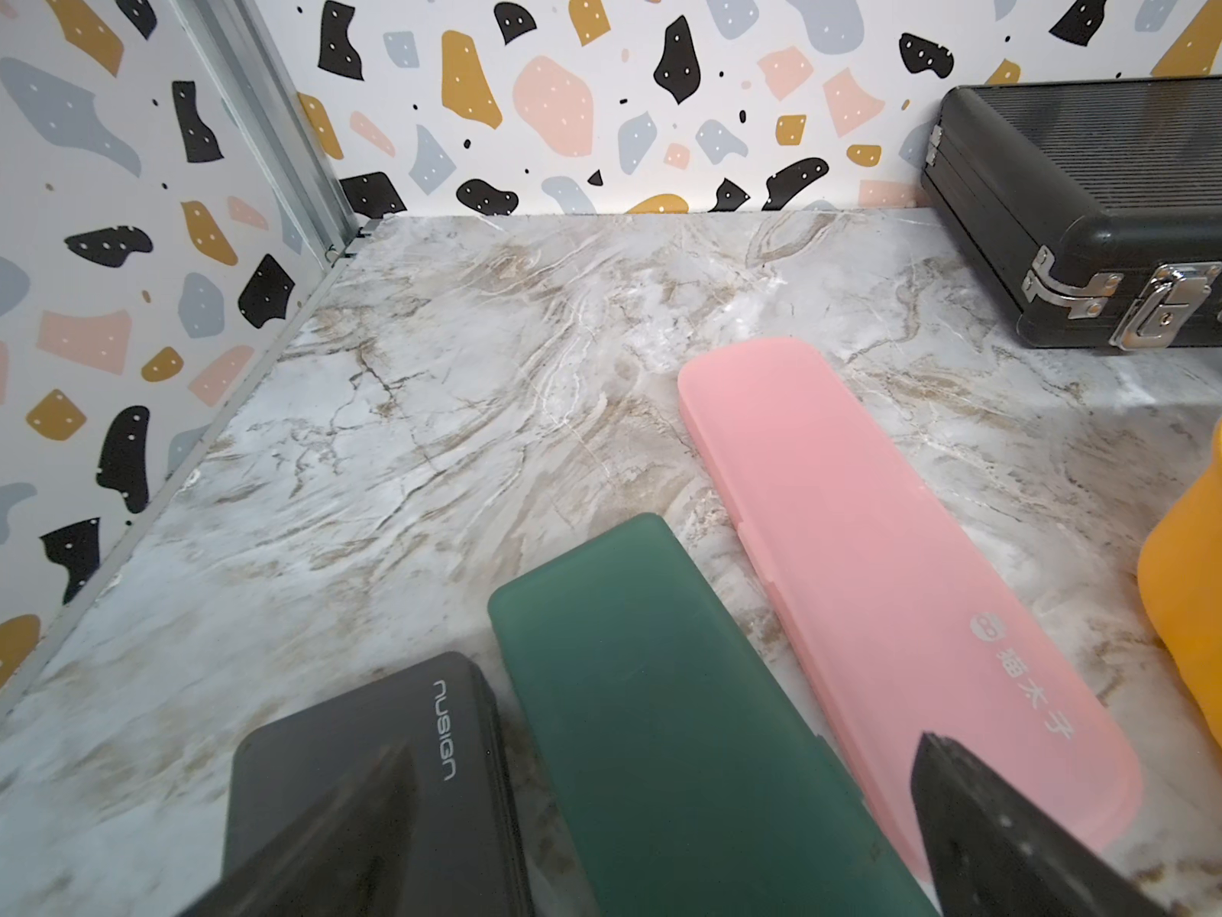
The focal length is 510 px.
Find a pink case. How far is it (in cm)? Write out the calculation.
Location: (920, 644)
Opposite edges: (806, 674), (973, 546)
Size in pixels = √((973 - 806)² + (674 - 546)²) = 210 px
Real size ≈ 7.8 cm
Distance from the camera = focal length × real size / size in pixels = 510 × 7.8 / 210 = 18.9 cm
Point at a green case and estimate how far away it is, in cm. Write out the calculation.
Location: (711, 804)
Opposite edges: (574, 841), (791, 704)
Size in pixels = √((791 - 574)² + (841 - 704)²) = 257 px
Real size ≈ 6.8 cm
Distance from the camera = focal length × real size / size in pixels = 510 × 6.8 / 257 = 13.5 cm
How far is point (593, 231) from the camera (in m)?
0.378
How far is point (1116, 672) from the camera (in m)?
0.176
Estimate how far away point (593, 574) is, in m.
0.178
